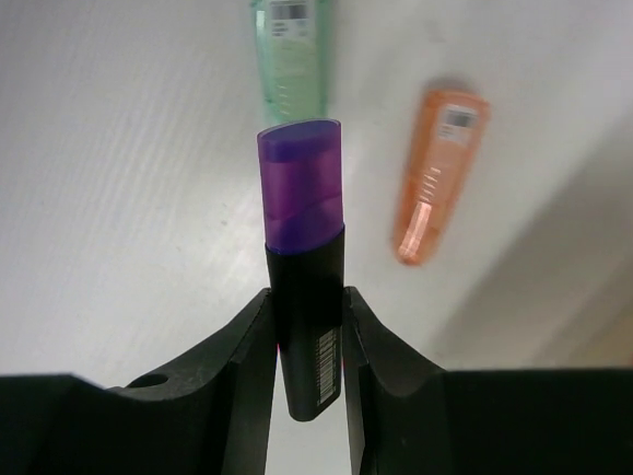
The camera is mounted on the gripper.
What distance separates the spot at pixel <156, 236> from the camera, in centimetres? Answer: 20.4
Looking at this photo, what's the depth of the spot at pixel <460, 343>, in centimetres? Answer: 26.1
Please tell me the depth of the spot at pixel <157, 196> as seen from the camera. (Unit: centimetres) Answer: 19.5
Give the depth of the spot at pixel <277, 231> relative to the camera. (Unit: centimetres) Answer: 12.2
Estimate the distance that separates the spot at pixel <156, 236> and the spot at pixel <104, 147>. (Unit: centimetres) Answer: 4.6
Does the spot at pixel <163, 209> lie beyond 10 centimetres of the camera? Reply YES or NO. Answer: YES
